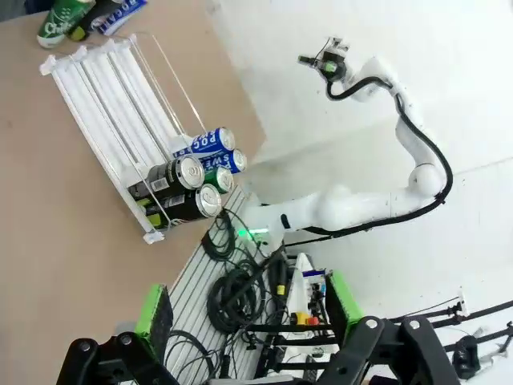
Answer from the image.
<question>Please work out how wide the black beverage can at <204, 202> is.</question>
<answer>Somewhere near 4.3 cm.</answer>
